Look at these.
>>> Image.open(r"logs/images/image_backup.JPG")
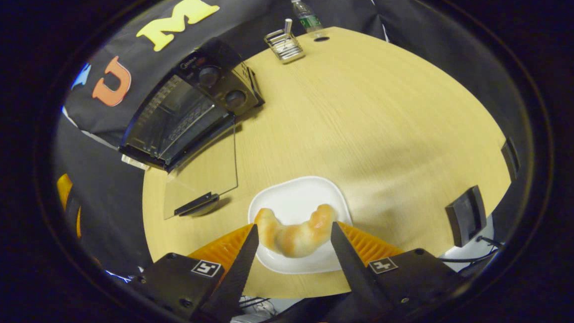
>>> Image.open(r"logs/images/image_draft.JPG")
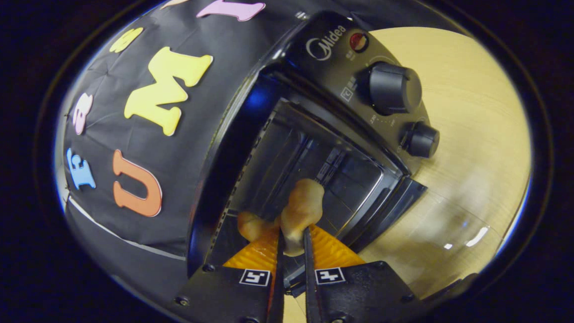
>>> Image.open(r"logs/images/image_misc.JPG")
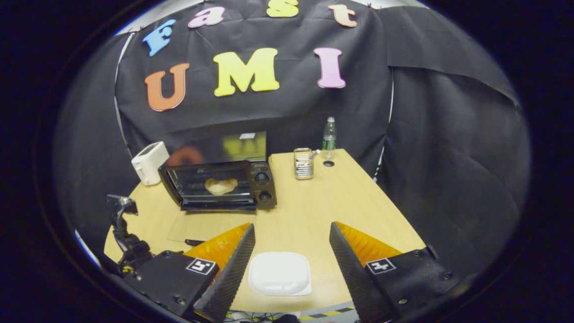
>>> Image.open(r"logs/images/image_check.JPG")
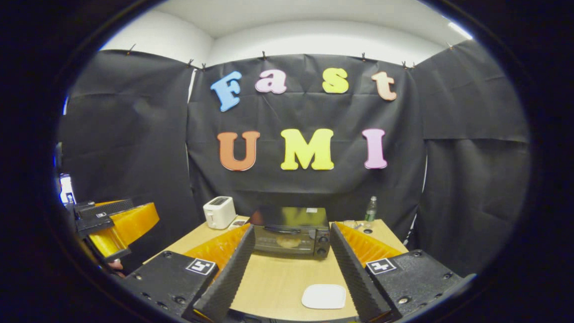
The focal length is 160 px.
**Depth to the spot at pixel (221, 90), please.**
approximately 99cm

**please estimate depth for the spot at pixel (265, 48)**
approximately 111cm

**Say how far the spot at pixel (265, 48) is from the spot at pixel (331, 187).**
approximately 149cm

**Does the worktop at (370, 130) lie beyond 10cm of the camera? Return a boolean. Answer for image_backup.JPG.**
true

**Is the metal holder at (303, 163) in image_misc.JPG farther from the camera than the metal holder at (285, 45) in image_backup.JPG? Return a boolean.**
true

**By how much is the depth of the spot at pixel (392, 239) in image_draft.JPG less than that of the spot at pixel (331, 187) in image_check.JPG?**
92cm

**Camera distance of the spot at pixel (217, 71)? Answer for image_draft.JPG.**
approximately 45cm

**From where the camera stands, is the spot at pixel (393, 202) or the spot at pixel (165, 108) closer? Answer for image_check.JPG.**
the spot at pixel (165, 108)

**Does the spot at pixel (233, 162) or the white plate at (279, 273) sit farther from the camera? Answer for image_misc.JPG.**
the spot at pixel (233, 162)

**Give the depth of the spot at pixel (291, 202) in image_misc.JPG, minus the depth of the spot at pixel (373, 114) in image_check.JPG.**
-52cm

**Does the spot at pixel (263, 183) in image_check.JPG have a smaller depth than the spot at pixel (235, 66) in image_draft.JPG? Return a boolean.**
false

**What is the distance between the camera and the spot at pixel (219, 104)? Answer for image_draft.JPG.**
approximately 50cm

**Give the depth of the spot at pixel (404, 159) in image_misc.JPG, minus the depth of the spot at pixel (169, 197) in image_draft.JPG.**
37cm

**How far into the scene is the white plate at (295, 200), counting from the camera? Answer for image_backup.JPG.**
approximately 21cm

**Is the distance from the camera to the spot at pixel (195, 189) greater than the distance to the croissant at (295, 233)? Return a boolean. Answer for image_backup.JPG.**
true

